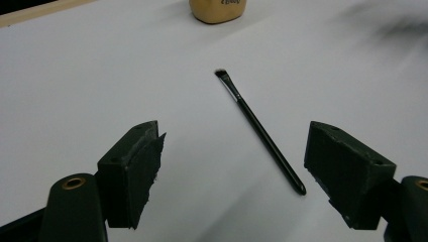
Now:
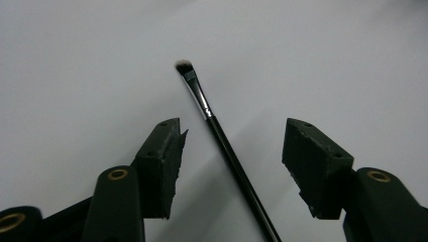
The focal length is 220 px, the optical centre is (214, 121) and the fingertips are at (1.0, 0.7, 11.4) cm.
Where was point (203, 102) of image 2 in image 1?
[234, 90]
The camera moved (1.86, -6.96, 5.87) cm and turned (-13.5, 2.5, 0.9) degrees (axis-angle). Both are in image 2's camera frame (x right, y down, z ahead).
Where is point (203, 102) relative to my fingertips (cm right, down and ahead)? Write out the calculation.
In image 1: (234, 90)
Lens distortion: small
With the camera's turn undone = (234, 90) rotated by (13.5, -2.5, -0.9) degrees = (224, 34)
Disparity in y = 34 - 102 = -68 px
Pixels from centre = 34 - 121 = -87 px
Depth = (focal length * move down - pixels from centre * move ahead) / disparity = (220 * (-6.96) - (-87) * 5.87) / (-68) = (-1531.2 - (-510.69)) / (-68) = -1020.51 / (-68) = 15.0 cm
Right of the camera = (x - centre x) * depth / focal length = (203 - 214) * 15.0 / 220 = -0.8 cm
Down from the camera = (y - centre y) * depth / focal length = (102 - 121) * 15.0 / 220 = -1.3 cm
From the fingertips = (right, down, depth) - fingertips = (-0.8, -1.3, 15.0) - (1.0, 0.7, 11.4) = (-1.8, -2.0, 3.6) cm
Would the fingertips close on that exact spot? no
